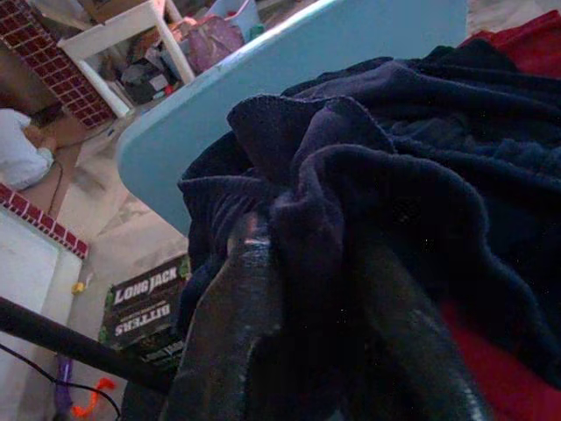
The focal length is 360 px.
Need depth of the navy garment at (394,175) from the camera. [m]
0.075 m.

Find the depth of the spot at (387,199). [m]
0.079 m.

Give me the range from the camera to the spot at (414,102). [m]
0.161 m.

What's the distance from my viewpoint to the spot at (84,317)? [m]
1.039 m.

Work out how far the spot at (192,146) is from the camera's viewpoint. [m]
0.305 m.

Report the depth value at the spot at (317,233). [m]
0.066 m.

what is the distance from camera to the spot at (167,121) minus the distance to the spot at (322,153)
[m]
0.217 m.

